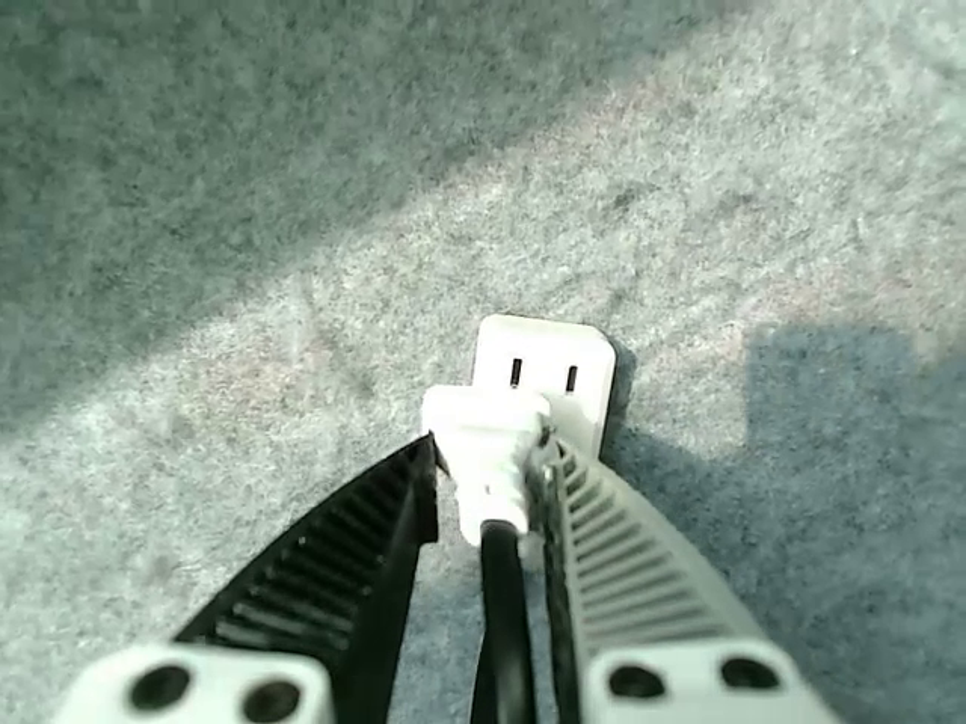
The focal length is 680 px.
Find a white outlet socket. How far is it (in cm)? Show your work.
Location: (551, 370)
Endpoints: (472, 370), (609, 393)
Span in pixels = √((609 - 472)² + (393 - 370)²) = 139 px
Actual span ≈ 3.3 cm
Distance = focal length × actual span / span in pixels = 680 × 3.3 / 139 = 16.1 cm
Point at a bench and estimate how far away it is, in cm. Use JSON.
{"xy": [228, 227], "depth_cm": 15.8}
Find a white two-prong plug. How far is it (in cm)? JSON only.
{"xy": [483, 438], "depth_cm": 13.2}
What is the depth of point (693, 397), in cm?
16.5
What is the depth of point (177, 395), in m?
0.166
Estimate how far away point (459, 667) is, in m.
0.182
